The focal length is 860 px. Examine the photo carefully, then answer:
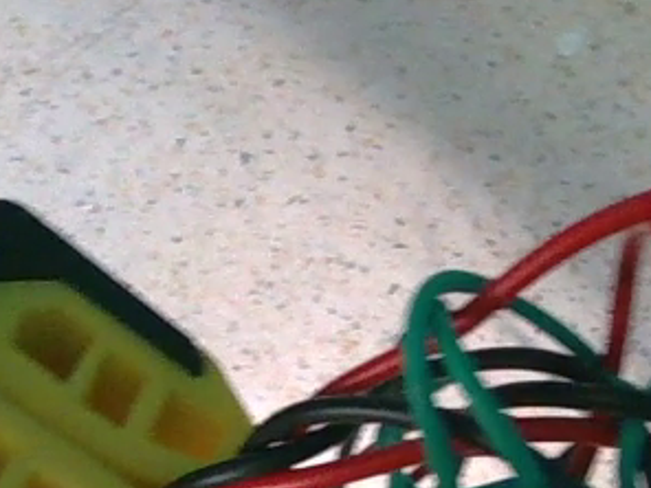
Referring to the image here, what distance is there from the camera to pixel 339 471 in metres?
0.109

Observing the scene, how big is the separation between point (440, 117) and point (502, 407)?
0.625 ft

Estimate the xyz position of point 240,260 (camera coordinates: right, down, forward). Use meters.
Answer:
(-0.030, 0.006, 0.308)

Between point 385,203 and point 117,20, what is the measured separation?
13.3 cm

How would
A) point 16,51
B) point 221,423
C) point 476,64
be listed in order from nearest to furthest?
1. point 221,423
2. point 476,64
3. point 16,51

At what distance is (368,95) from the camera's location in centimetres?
29.2

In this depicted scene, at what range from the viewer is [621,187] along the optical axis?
10.03 inches

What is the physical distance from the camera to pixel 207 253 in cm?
31.4

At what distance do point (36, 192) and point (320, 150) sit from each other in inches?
4.91

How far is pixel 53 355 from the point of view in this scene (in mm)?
122

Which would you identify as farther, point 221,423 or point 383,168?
point 383,168

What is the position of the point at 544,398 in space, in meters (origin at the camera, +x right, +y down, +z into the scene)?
(0.026, 0.019, 0.102)

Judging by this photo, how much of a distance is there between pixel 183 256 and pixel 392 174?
8.5 cm

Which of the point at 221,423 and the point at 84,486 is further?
the point at 221,423

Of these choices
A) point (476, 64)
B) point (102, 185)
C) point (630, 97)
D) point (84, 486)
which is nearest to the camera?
point (84, 486)

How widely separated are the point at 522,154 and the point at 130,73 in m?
0.154

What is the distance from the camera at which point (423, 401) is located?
0.101 m

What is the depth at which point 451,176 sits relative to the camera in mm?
278

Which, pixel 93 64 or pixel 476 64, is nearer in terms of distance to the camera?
pixel 476 64

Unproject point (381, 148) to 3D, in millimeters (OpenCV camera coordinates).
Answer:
(19, -31, 288)

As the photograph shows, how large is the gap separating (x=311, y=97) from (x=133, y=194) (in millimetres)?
80

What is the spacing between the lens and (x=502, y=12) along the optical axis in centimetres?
27.4

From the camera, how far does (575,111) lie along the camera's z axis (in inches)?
10.33
